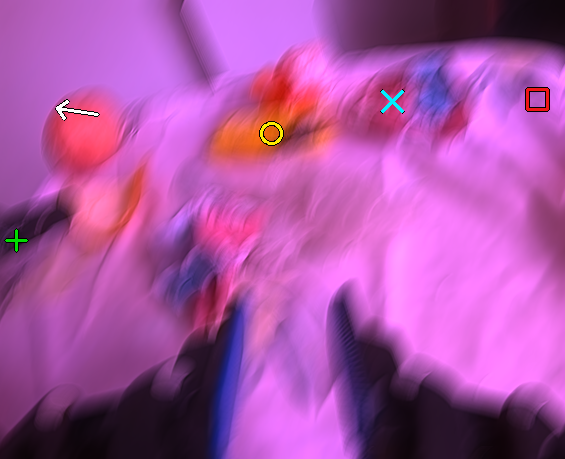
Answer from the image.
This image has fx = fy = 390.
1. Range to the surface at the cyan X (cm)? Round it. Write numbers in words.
Twenty-six centimetres.
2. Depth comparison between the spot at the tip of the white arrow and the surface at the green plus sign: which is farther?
The spot at the tip of the white arrow.
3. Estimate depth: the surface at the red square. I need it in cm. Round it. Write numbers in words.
Twenty-four centimetres.
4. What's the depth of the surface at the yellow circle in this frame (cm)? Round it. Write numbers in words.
Twenty-eight centimetres.
